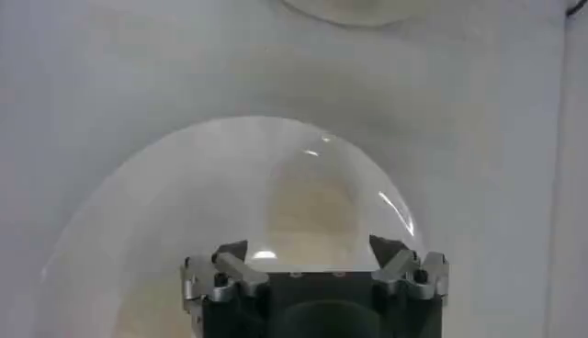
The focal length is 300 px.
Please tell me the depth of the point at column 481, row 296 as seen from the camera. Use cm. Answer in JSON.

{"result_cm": 31.7}

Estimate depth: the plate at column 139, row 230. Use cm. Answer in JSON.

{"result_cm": 22.9}

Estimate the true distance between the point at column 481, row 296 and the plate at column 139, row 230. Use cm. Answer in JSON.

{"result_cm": 34.3}

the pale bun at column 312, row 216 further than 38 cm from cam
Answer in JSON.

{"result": false}

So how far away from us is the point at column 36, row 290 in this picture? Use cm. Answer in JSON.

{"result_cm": 21.5}

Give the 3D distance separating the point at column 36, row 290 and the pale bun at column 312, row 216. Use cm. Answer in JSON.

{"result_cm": 21.5}

